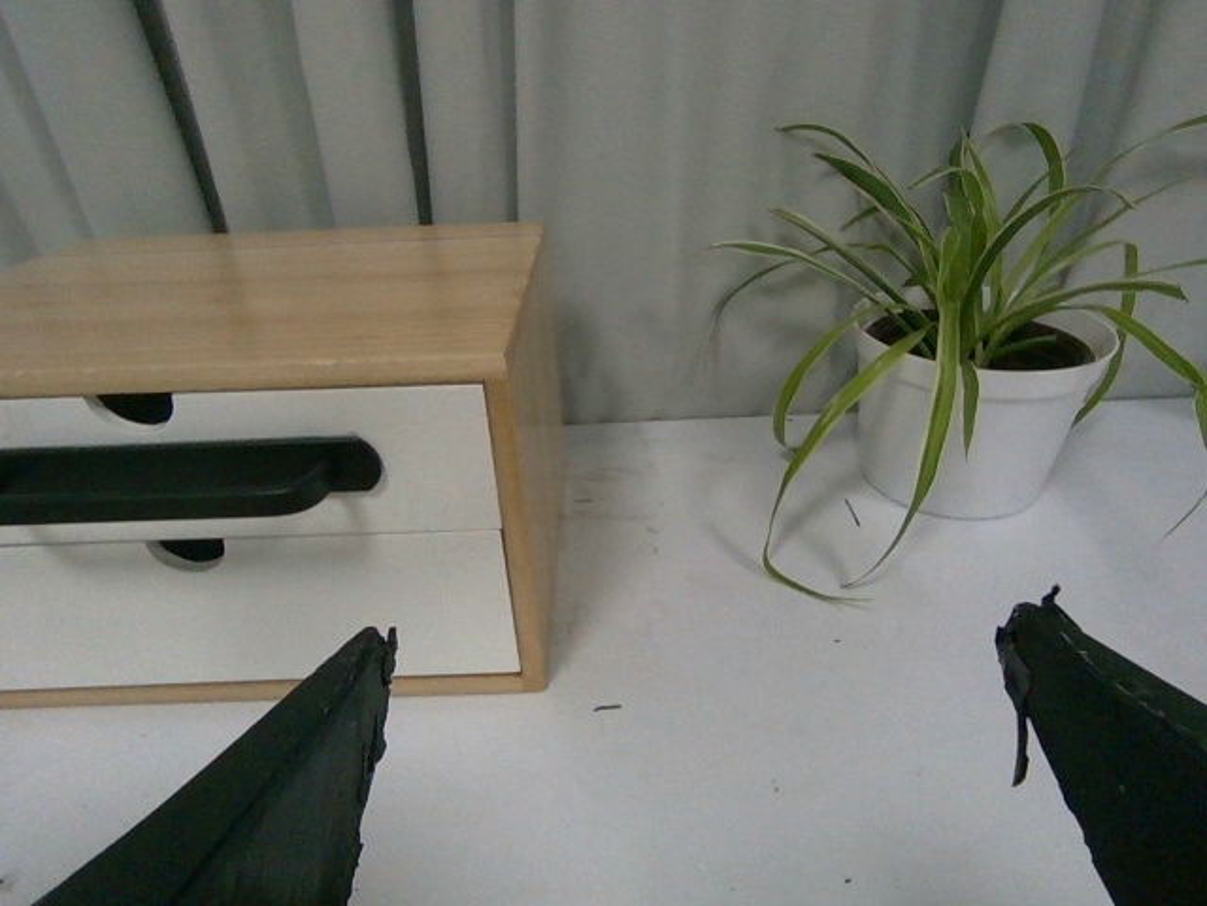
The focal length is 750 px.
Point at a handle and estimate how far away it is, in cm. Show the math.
Location: (215, 480)
Edge pixels: (189, 444), (192, 518)
Size in the image = √((192 - 189)² + (518 - 444)²) = 74 px
True size ≈ 3.5 cm
Distance = focal length · true size / size in the image = 750 · 3.5 / 74 = 35.5 cm
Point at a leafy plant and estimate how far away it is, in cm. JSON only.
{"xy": [987, 268], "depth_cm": 51.6}
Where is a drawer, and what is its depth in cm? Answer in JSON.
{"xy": [99, 614], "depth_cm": 40.7}
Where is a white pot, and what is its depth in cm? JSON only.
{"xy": [1025, 406], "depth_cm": 50.7}
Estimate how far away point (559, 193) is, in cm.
60.2
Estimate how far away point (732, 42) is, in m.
0.55
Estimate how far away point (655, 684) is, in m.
0.45
